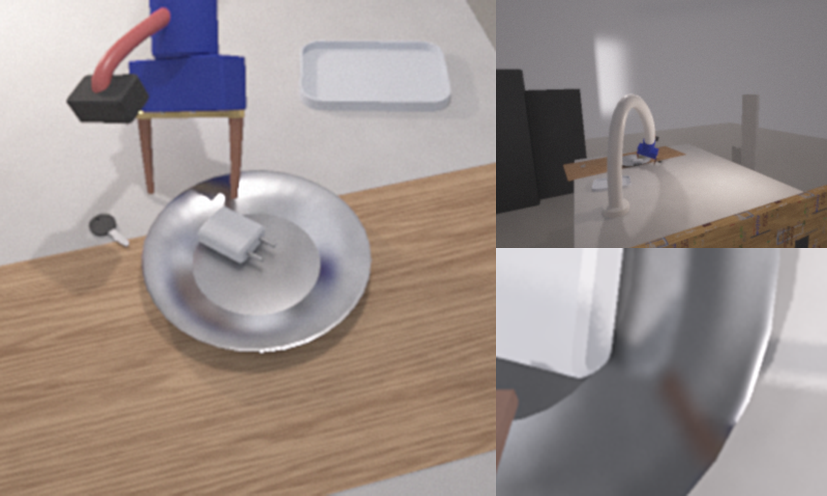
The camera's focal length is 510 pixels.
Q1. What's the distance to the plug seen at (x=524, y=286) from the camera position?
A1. About 12.9 cm.

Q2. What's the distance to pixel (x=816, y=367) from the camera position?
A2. About 12.8 cm.

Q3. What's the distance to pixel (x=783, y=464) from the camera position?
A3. About 13.8 cm.

